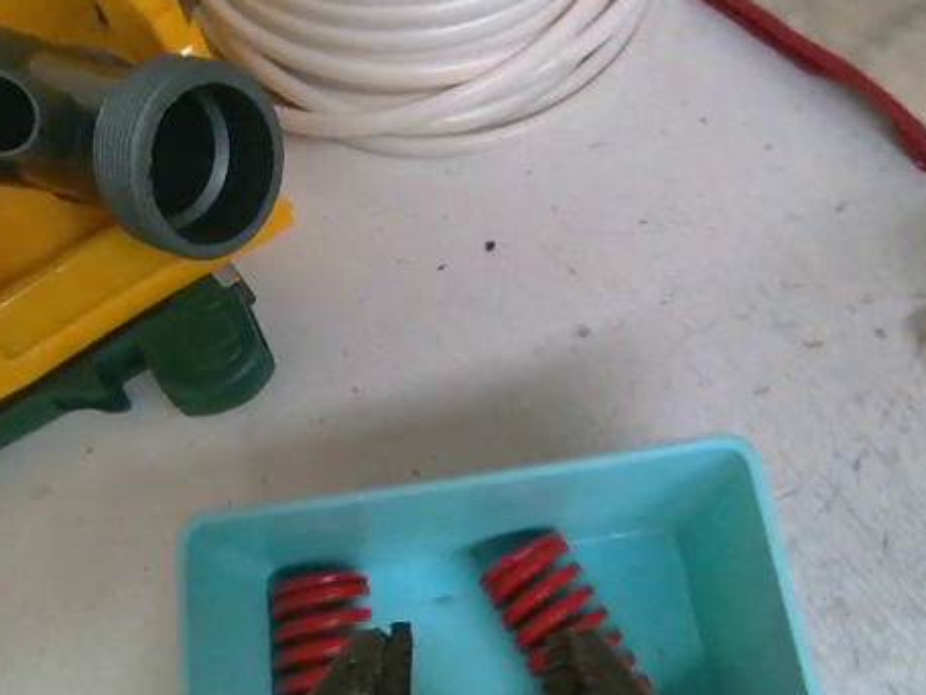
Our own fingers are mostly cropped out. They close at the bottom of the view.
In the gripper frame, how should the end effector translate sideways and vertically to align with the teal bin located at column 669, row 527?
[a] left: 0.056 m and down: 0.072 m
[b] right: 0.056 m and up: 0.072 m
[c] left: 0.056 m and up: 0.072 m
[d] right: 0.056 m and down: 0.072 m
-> d
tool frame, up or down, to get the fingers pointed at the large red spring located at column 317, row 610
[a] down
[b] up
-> a
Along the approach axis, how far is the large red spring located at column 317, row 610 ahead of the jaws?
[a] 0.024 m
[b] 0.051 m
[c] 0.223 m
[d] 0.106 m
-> d
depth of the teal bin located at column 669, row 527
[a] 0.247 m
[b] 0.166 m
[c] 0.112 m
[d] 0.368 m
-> a
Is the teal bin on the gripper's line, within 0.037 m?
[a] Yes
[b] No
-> b
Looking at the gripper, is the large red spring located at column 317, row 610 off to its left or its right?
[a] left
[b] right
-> a
